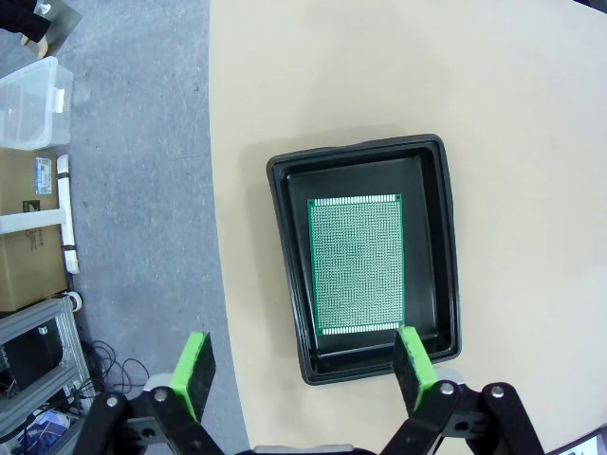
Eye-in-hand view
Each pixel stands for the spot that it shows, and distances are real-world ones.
The straight-line distance between point (535, 244) and point (82, 80) is 157cm.
The camera is separated from point (120, 208) by 118cm.
The vector from point (218, 298) to point (120, 208) has a length of 51cm.
In this image, the depth of point (82, 80) is roughly 112cm.
A straight line from point (524, 43) to point (148, 245) would be 126cm long.
Point (148, 245) sits 119cm from the camera.
